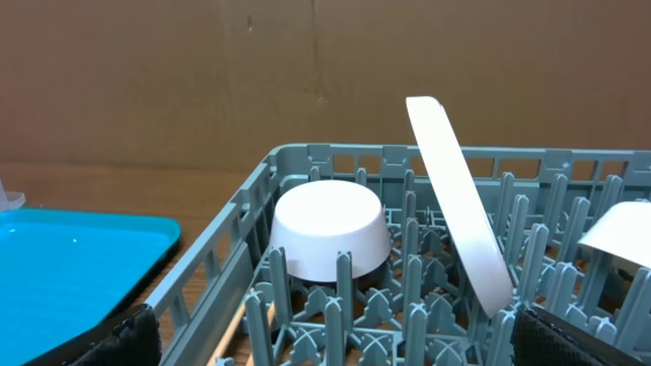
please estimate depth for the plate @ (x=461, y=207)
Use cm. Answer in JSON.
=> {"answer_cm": 21.9}
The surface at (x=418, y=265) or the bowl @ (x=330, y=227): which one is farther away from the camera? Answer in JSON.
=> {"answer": "bowl @ (x=330, y=227)"}
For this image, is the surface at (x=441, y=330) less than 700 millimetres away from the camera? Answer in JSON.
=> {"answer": true}
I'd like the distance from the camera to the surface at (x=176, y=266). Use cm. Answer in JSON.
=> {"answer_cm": 26.2}
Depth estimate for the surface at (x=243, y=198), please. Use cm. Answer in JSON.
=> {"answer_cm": 37.1}
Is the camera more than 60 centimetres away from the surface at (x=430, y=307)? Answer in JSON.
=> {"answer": false}
